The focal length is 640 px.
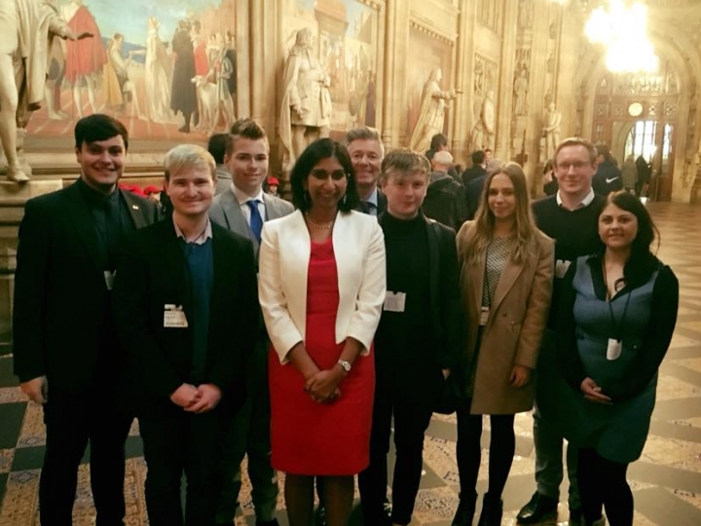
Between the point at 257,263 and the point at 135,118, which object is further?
the point at 135,118

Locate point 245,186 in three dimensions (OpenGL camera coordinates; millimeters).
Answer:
(-470, 343, -2875)

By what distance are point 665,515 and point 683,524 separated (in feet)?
0.30

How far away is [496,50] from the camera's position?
21373 millimetres

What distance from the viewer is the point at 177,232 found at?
2.35 meters

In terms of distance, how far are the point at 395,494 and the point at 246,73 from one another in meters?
8.43

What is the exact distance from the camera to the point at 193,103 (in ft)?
29.5

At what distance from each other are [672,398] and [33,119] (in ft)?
21.6

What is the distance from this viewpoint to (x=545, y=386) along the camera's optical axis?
3.01m

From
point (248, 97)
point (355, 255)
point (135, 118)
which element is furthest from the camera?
point (248, 97)

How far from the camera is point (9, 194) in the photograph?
5885mm

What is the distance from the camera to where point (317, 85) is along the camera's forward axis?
10750 mm

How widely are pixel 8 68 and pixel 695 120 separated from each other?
25083 mm

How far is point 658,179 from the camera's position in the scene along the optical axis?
25.7m

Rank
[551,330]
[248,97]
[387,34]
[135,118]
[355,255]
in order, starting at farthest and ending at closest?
[387,34], [248,97], [135,118], [551,330], [355,255]

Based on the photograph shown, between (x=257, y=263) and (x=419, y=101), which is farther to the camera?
(x=419, y=101)

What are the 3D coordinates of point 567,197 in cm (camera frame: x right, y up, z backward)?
(106, 32, -316)

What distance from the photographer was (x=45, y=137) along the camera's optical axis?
6.87 meters

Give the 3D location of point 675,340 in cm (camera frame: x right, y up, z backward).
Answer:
(324, -77, -647)

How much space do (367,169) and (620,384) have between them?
63.7 inches

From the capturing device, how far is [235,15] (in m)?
9.66

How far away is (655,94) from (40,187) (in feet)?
84.0

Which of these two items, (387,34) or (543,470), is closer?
(543,470)
